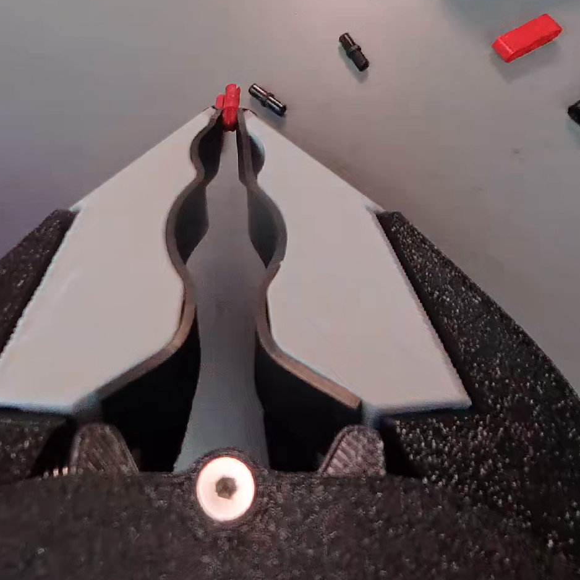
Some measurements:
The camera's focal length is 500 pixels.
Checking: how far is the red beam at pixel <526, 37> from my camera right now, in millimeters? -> Approximately 171 mm.
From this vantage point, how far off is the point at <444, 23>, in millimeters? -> The depth is 181 mm.
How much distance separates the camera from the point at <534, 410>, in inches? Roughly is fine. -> The depth is 3 in.
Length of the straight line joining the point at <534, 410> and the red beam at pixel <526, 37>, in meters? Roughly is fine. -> About 0.15 m.
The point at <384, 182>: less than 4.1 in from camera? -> no
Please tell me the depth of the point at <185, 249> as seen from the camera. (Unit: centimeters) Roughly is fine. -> It's 10 cm away.
